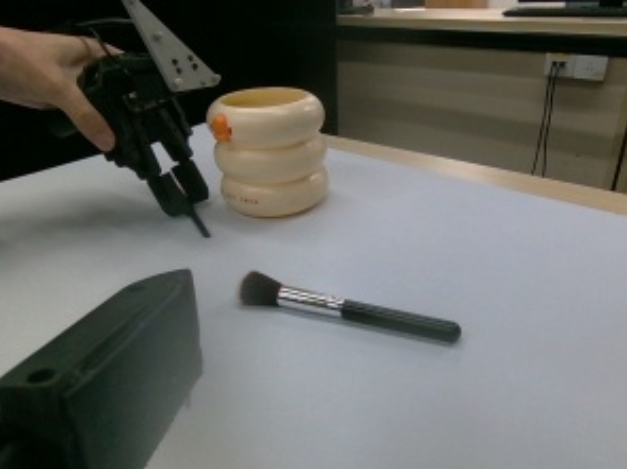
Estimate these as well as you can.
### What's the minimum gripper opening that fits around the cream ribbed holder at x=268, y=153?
I'd estimate 0.096m.

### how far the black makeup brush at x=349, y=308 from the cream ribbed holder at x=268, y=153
They're about 0.170m apart.

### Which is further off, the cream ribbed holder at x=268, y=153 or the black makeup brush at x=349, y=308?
The cream ribbed holder is the more distant one.

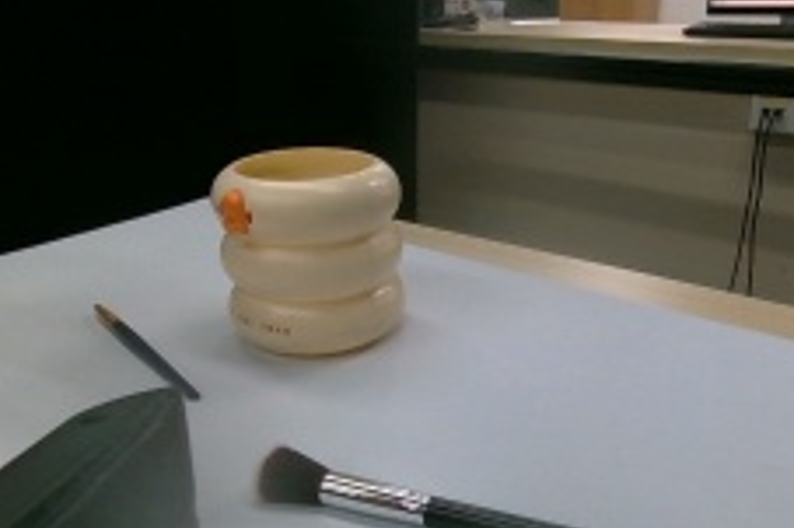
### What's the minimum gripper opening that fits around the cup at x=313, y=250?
I'd estimate 0.096m.

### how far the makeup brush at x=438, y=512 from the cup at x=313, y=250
They're about 0.172m apart.

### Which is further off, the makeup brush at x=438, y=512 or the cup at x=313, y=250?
The cup is the more distant one.

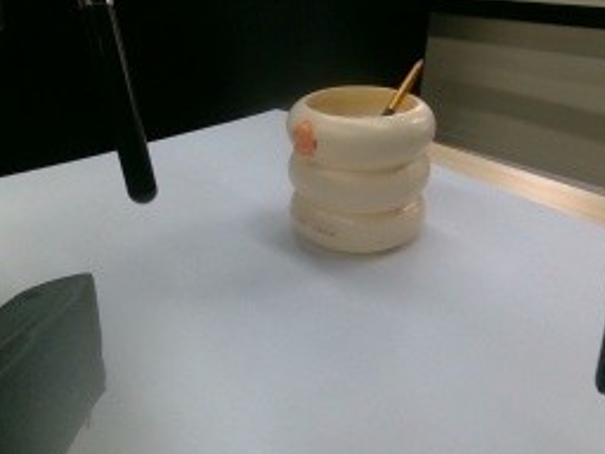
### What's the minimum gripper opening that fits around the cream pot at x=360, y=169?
I'd estimate 0.096m.

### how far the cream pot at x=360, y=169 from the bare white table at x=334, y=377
They're about 0.135m apart.

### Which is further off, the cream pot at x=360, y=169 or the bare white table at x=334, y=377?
The cream pot is the more distant one.

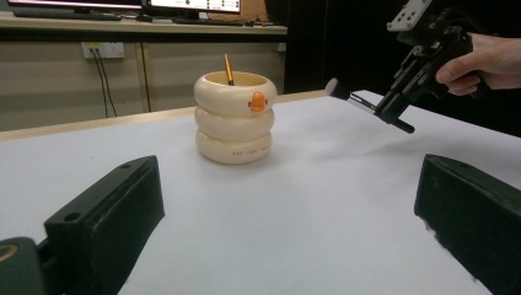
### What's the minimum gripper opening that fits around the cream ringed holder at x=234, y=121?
I'd estimate 0.097m.

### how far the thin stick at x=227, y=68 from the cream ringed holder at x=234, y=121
They're about 0.092m apart.

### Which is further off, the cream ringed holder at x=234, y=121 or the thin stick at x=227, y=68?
The thin stick is the more distant one.

